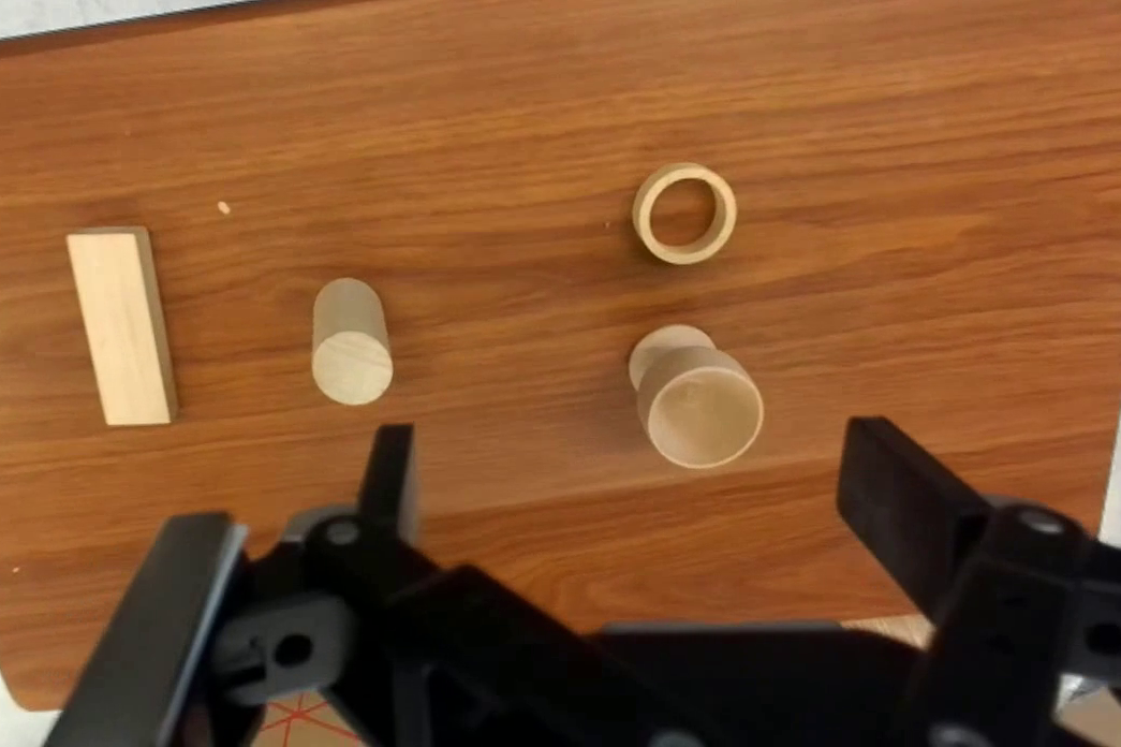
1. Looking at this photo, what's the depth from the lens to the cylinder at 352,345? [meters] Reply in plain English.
From the viewpoint of this photo, the cylinder at 352,345 is 0.310 meters away.
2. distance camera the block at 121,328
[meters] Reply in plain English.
From where the picture was taken, the block at 121,328 is about 0.355 meters away.
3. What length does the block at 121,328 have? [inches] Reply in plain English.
Measured along its longest side, the block at 121,328 is about 3.7 inches.
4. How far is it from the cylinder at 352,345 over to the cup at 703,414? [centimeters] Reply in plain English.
Straight-line distance, the cylinder at 352,345 to the cup at 703,414: 15.2 centimeters.
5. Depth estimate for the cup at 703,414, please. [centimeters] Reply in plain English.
The distance from the camera to the cup at 703,414 is 34.0 centimeters.
